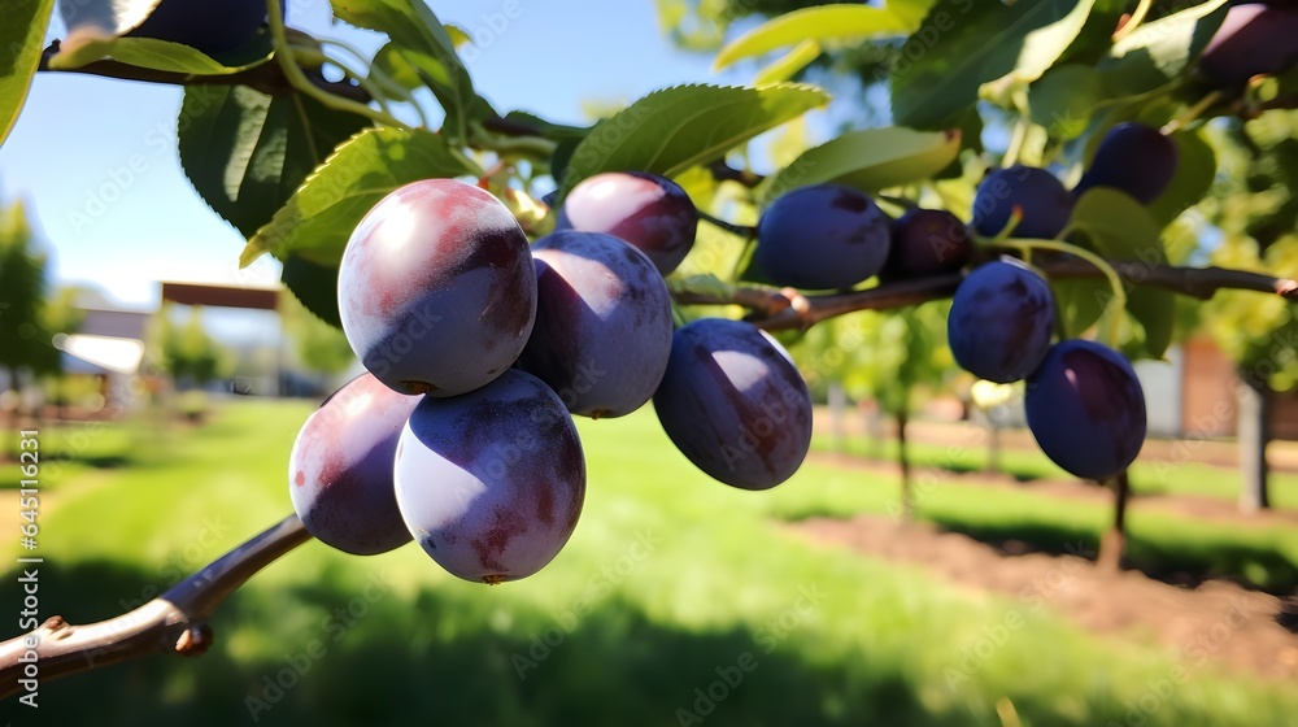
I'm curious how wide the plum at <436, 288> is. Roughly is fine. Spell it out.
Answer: Four centimetres.
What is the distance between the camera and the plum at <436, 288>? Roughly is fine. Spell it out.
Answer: Twenty-one centimetres.
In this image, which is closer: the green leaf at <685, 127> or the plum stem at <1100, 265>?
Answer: The green leaf.
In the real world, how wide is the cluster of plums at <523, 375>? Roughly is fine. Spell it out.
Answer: Ten centimetres.
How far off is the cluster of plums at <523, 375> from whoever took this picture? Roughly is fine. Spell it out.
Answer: Twenty-three centimetres.
